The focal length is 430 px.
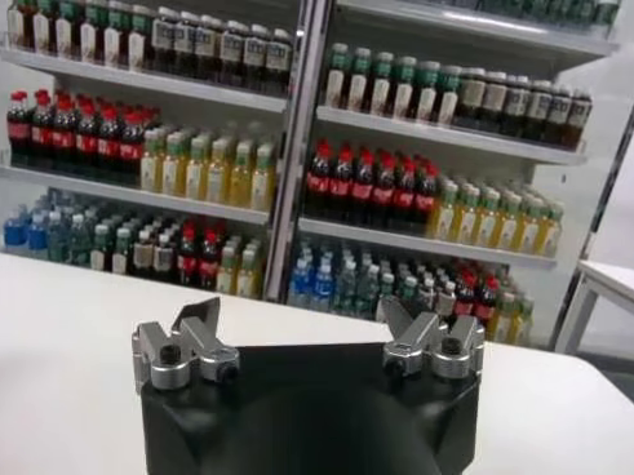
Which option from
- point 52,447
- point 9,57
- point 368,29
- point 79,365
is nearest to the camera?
point 52,447

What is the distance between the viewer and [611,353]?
2.280m

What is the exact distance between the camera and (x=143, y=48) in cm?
128.7

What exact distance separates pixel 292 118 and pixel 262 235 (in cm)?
52.6

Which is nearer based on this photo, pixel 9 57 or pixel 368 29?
pixel 9 57

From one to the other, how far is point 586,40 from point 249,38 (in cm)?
101.2

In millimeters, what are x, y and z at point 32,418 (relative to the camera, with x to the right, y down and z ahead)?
(-235, 150, 347)

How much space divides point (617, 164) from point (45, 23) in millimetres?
1742

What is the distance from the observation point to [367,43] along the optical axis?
1.511m

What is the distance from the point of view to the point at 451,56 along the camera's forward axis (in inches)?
60.30

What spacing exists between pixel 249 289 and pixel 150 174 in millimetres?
492

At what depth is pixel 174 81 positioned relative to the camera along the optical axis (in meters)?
1.288

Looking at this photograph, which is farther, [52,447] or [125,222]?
[125,222]

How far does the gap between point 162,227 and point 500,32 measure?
1273 mm

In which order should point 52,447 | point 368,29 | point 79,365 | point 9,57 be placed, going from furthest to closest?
1. point 368,29
2. point 9,57
3. point 79,365
4. point 52,447

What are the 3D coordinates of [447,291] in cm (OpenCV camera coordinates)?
(44.1, 18.2, 145.3)

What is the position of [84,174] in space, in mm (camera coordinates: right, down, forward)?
(-749, -201, 1365)

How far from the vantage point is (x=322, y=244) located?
5.372 ft

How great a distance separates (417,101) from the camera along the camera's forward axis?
1.348 metres

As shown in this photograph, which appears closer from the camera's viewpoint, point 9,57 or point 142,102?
point 9,57

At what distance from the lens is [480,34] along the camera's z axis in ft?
4.355

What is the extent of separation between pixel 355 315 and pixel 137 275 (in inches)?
29.90

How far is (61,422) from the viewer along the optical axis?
34.9cm
